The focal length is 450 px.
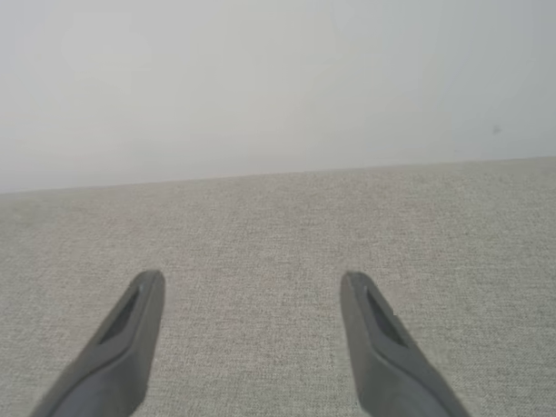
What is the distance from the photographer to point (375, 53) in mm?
512

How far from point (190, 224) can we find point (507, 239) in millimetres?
220

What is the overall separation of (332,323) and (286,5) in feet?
1.23

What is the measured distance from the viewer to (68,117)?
56.4 cm

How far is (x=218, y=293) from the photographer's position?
27.3 centimetres

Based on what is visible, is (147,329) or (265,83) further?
(265,83)

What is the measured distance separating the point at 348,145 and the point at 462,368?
0.39 m

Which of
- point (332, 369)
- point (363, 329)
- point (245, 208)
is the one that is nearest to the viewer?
point (363, 329)

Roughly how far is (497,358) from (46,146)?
57.8 cm

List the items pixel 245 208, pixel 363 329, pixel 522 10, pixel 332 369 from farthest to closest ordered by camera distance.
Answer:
pixel 522 10, pixel 245 208, pixel 332 369, pixel 363 329

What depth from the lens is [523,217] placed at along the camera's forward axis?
0.31m

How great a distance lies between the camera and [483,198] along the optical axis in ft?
1.10

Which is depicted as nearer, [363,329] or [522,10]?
[363,329]

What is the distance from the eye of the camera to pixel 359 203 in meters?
0.35

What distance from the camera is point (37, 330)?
10.48 inches

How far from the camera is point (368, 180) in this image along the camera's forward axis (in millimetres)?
380

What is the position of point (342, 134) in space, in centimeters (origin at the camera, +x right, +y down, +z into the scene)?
(7.9, -9.1, 56.5)

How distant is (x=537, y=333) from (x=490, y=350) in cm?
2.7

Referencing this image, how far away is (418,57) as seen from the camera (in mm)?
513

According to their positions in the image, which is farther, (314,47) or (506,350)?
(314,47)

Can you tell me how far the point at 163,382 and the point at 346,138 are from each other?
41.1 centimetres

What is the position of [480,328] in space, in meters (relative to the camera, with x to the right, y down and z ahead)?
(0.101, 0.061, 0.233)

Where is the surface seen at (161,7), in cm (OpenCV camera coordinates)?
(-13.1, -22.5, 49.2)
